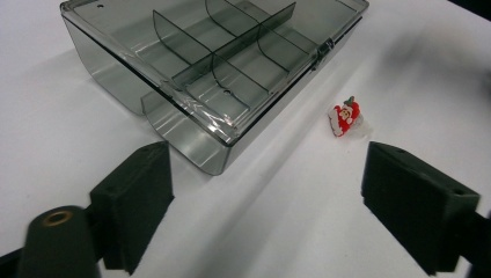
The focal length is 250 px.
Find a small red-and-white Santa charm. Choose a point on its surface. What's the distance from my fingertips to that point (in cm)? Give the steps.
Where the fingertips would meet: at (267, 155), depth: about 11.4 cm
Small red-and-white Santa charm: at (343, 115), depth: about 18.7 cm
Ahead = object depth - fingertip depth = 18.7 - 11.4 = 7.3 cm
Right of the fingertips: about 6.3 cm
Down from the fingertips: about -2.5 cm
Distance = sqrt(ahead^2 + right^2 + down^2) = sqrt(7.3^2 + 6.3^2 + (-2.5)^2) = 10.0 cm
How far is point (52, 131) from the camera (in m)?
0.15
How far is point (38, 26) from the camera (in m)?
0.19
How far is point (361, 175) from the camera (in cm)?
17.9
